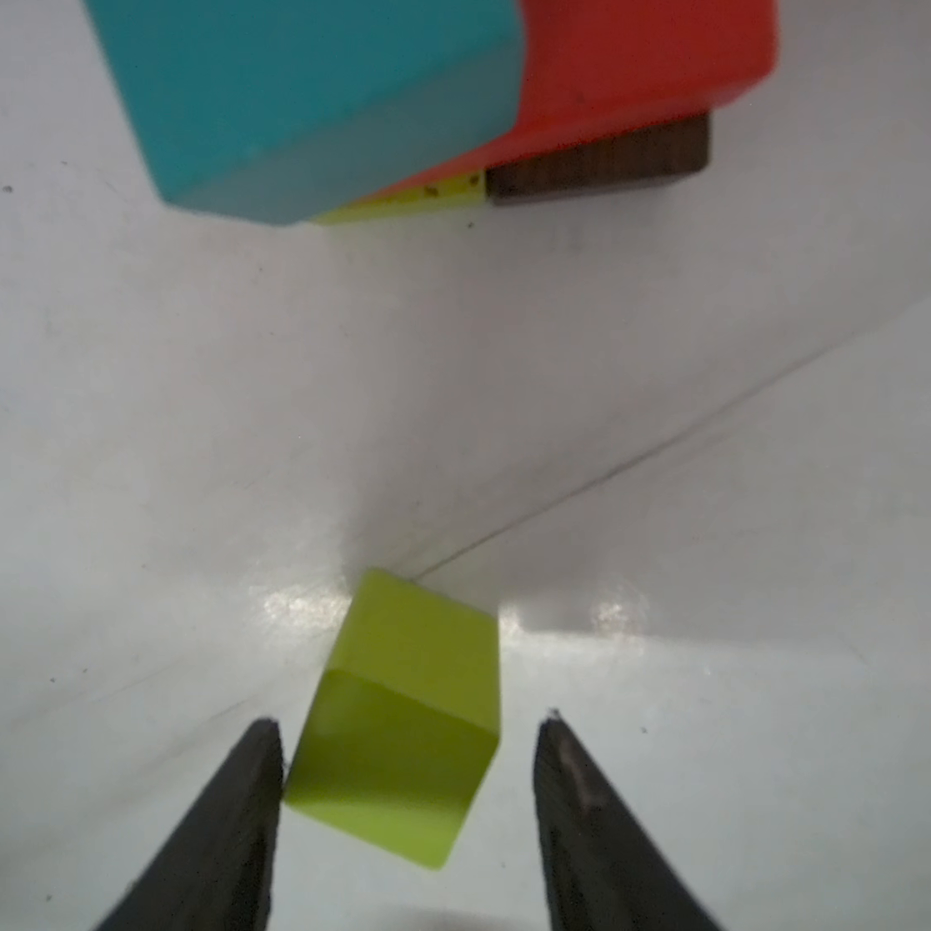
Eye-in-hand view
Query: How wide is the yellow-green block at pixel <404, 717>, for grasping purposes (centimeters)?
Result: Looks like 2.9 centimeters.
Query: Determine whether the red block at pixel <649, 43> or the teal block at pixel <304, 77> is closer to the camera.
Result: The teal block, I think.
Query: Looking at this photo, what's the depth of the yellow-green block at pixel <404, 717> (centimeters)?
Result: Roughly 8.9 centimeters.
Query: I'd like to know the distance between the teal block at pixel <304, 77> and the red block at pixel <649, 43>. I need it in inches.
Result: Roughly 1.7 inches in a straight line.
